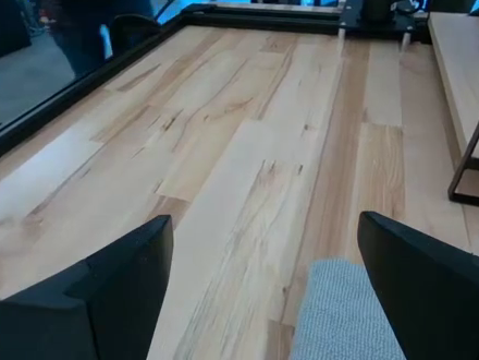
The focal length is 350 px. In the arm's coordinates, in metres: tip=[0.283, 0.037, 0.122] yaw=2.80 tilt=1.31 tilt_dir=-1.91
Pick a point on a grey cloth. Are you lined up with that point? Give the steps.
Grey cloth: pixel (342, 328)
Going straight down, the gripper lands: below the image
Gap right in the image ≈ 0.050 m
Gap up in the image ≈ 0.029 m
Image right, in the arm's axes = (cos(yaw), sin(yaw)) = (cos(2.80), sin(2.80)) = (-0.942, 0.335)
Image up, in the arm's axes = (-sin(yaw), cos(yaw)) = (-0.335, -0.942)
Move = gap right · image right + gap up · image up = 0.050 · (-0.942, 0.335) + 0.029 · (-0.335, -0.942) = (-0.057, -0.011) m
New position = tip + move = (0.283, 0.037) + (-0.057, -0.011) = (0.226, 0.026) m
Length of the move = √((-0.057)² + (-0.011)²) = 0.058 m
Lined up (within 0.02 m)? 0.058 ≥ 0.02, so no
